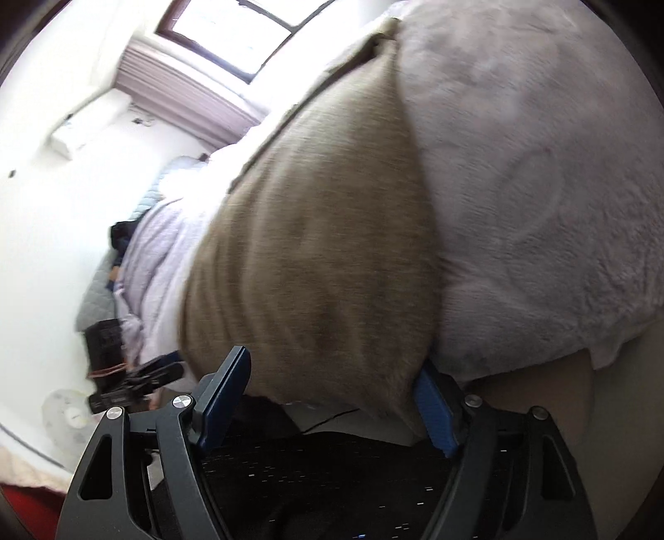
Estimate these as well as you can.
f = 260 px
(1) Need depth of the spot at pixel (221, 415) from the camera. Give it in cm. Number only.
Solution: 7.8
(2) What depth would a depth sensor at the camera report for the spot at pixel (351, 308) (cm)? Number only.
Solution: 9.8
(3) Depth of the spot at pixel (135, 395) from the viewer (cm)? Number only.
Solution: 20.2
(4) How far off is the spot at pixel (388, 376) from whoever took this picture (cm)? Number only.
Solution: 9.7
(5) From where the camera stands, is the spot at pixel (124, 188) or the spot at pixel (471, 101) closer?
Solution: spot at pixel (471, 101)
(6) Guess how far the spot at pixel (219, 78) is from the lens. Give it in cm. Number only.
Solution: 150.0
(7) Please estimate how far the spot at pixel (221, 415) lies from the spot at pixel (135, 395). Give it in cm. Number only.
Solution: 22.2
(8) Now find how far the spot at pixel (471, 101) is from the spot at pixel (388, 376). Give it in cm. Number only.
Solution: 10.6
